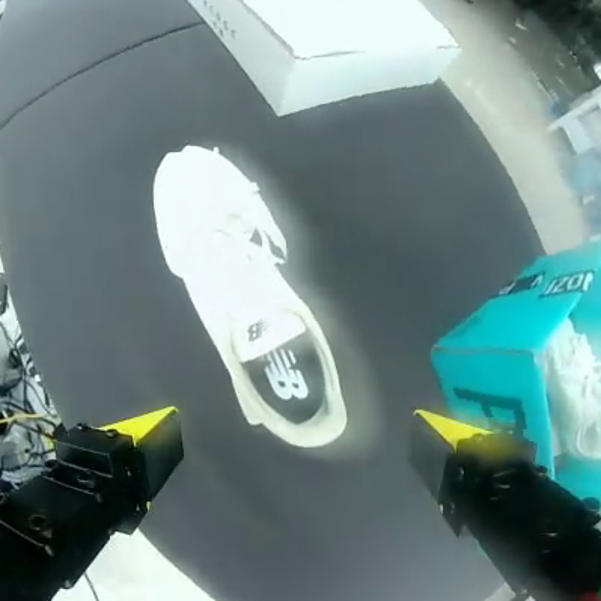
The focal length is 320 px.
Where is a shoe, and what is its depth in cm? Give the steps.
Position in the image: (222, 237)
Opposite edges: (202, 322), (285, 280)
Apparent span = sqrt((285 - 202)^2 + (322 - 280)^2) = 93 px
True span: about 6.8 cm
Depth = focal length * true span / apparent span = 320 * 6.8 / 93 = 23.4 cm
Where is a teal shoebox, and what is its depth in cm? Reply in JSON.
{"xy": [488, 360], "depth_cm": 25.4}
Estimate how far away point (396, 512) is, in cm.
32.4
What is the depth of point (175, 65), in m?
0.319
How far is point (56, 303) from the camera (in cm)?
26.8
